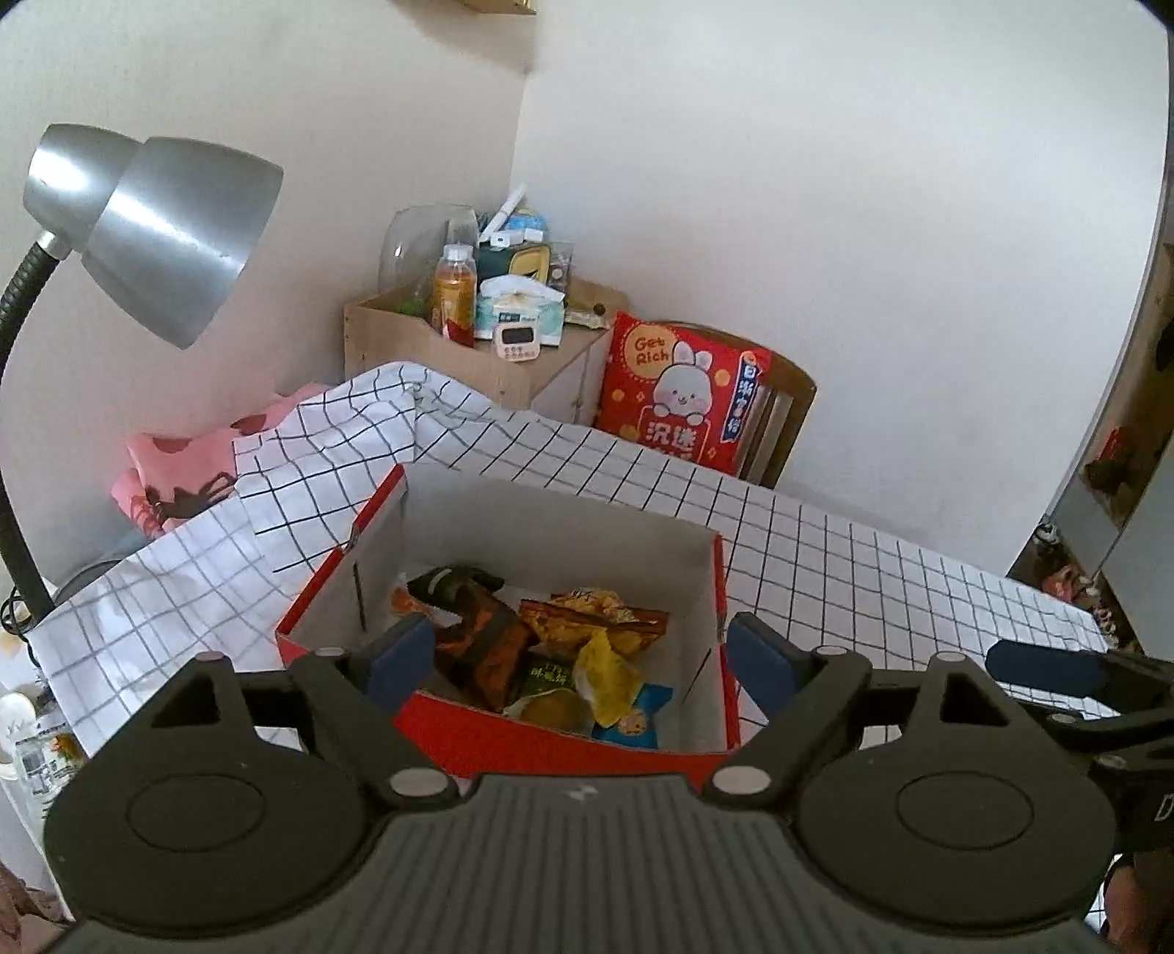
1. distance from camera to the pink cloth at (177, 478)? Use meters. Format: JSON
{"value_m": 0.502}
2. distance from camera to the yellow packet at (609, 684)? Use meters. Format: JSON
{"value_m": 0.361}
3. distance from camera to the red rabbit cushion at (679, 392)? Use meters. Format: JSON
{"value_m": 1.163}
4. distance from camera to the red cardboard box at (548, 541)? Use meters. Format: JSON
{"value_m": 0.473}
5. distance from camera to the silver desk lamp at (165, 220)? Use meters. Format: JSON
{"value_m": 0.207}
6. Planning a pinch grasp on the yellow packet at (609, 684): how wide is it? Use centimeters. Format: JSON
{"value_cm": 3.8}
